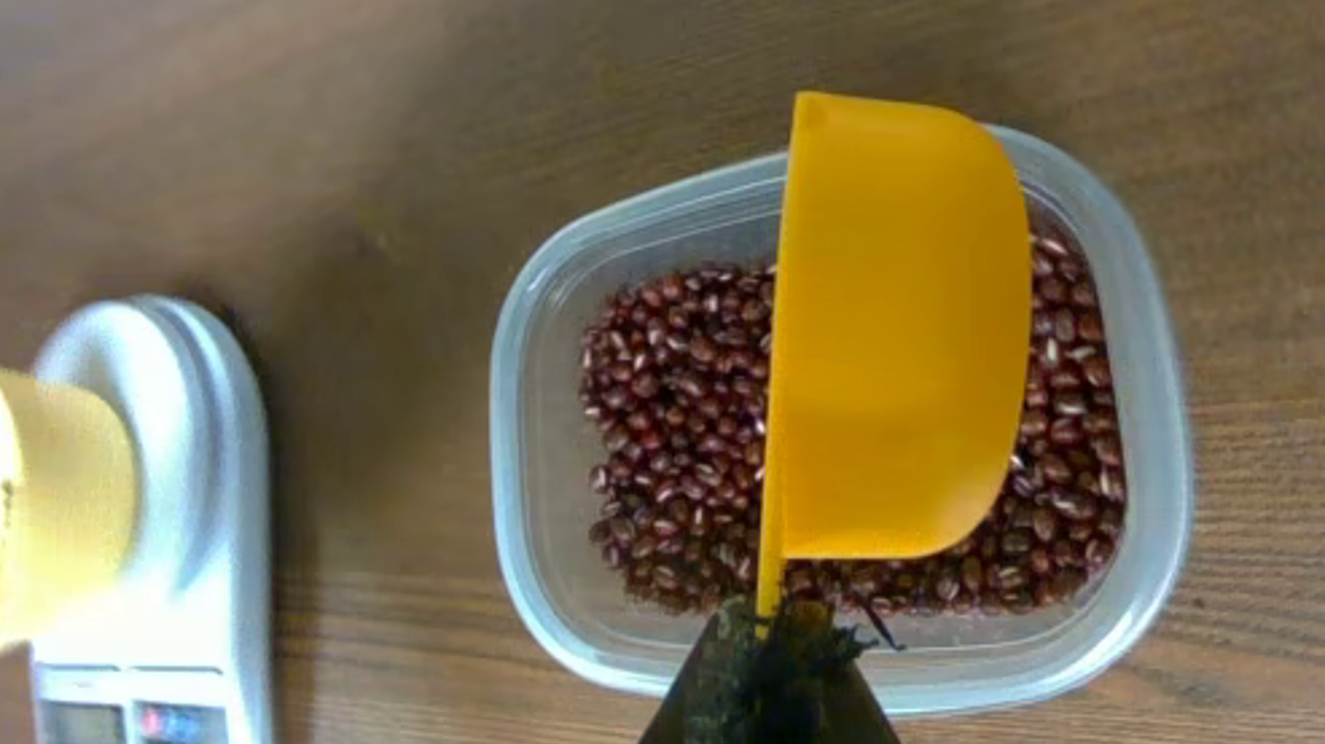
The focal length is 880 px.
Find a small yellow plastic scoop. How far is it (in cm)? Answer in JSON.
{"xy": [904, 267], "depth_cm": 9.7}
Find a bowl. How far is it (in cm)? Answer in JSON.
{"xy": [982, 662], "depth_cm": 16.5}
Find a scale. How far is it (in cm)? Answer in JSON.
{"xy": [151, 662], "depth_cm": 36.7}
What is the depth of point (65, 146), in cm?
49.5
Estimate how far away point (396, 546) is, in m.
0.339
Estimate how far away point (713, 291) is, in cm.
23.4
